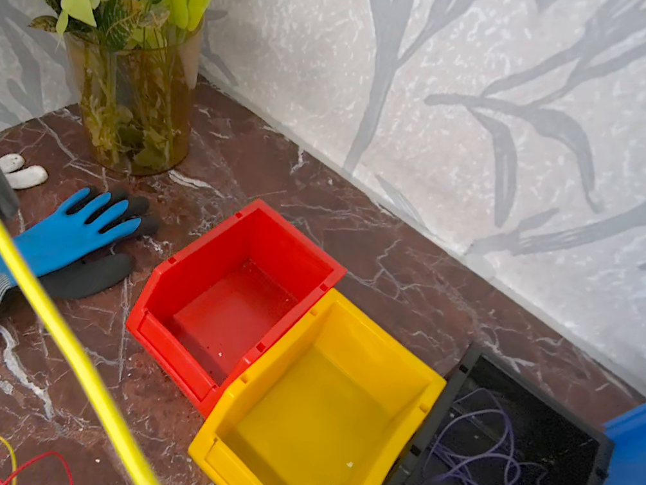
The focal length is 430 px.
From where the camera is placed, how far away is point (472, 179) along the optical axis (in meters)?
0.599

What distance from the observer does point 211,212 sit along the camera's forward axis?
54.1 cm

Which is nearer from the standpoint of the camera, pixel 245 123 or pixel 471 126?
pixel 471 126

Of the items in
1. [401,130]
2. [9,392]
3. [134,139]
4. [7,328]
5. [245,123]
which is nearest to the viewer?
[9,392]

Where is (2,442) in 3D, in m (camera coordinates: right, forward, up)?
(-0.269, 0.307, -0.157)

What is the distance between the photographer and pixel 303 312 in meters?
0.388

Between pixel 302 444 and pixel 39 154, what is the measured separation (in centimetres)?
47.5

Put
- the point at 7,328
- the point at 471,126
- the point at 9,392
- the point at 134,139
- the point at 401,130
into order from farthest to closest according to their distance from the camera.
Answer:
the point at 401,130 > the point at 471,126 > the point at 134,139 > the point at 7,328 > the point at 9,392

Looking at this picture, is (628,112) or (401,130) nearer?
(628,112)

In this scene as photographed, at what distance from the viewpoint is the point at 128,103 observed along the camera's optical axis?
49.9cm

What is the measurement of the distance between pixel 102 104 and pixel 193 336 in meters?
0.290

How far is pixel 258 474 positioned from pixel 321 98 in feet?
1.623

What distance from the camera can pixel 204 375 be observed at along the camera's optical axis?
1.169 feet

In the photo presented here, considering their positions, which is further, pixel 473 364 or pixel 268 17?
pixel 268 17

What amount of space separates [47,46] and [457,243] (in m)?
0.650

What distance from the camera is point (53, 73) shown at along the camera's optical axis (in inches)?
24.45

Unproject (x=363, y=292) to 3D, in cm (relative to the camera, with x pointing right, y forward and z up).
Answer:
(4.2, 52.9, -5.6)

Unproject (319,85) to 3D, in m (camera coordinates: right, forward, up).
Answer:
(-0.012, 0.664, 0.211)

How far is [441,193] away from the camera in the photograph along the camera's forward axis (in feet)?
2.065

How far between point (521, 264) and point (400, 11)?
0.321m

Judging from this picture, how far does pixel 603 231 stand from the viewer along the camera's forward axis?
54.7 cm

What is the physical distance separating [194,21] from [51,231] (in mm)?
280

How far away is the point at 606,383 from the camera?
1.785ft
